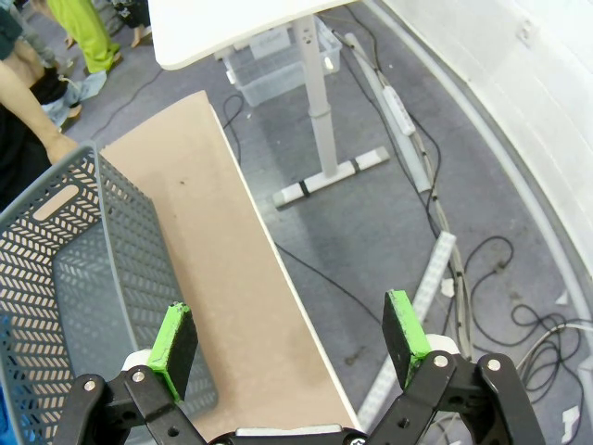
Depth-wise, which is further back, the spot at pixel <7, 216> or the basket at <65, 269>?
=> The basket at <65, 269> is deeper.
